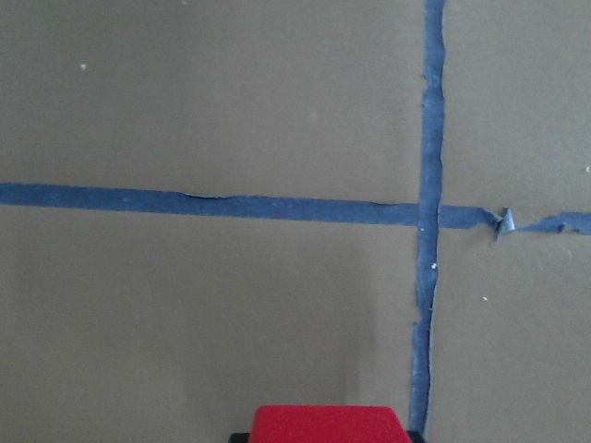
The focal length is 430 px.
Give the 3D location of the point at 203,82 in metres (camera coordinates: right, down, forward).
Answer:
(-0.042, -0.065, 0.197)

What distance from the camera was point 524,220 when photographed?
19.5cm

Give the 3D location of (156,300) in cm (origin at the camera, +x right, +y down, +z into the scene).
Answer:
(-6.2, 3.4, 19.1)

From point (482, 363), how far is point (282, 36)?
17.4 centimetres

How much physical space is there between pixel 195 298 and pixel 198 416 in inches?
2.03

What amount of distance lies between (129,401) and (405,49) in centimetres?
20.2

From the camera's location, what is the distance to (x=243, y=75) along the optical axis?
0.198 m

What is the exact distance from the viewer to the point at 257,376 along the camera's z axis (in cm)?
19.0

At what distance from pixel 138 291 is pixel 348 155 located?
113 mm

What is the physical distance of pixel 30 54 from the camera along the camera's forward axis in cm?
19.7

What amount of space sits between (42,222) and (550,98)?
0.239m

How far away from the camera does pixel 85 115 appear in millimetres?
196

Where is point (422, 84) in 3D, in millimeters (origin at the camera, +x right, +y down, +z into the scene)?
(58, -64, 198)

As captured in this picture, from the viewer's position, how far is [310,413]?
145 millimetres

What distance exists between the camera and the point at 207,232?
0.193 metres

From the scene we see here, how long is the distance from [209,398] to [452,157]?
0.505ft

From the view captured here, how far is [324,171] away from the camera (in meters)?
0.195

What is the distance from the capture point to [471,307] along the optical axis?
0.632 feet
